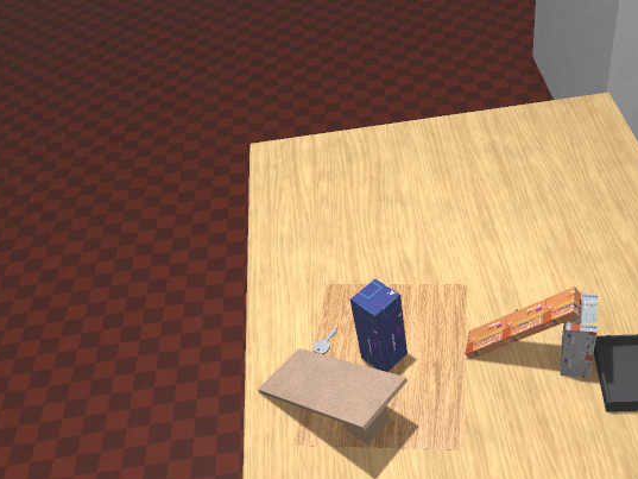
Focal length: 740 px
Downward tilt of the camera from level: 42°
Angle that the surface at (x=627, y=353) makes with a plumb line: 90°
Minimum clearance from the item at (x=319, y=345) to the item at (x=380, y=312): 5.5 centimeters
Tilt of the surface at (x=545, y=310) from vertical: 51°
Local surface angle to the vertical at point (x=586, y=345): 0°
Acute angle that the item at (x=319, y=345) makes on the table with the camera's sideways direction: 55°
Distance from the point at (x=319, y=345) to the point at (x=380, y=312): 18.1 centimeters
